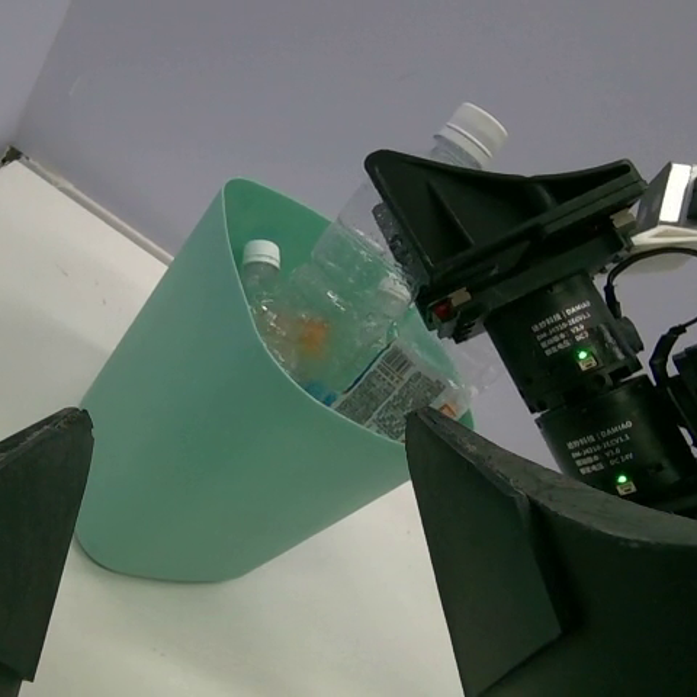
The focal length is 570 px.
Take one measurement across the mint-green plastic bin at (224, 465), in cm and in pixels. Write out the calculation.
Actual span ≈ 23.7 cm
Opposite edges: (167, 273), (263, 562)
Apparent span = √((263 - 167)² + (562 - 273)²) = 305 px
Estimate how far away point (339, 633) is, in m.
0.545
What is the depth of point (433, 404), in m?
0.338
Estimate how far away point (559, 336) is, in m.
0.263
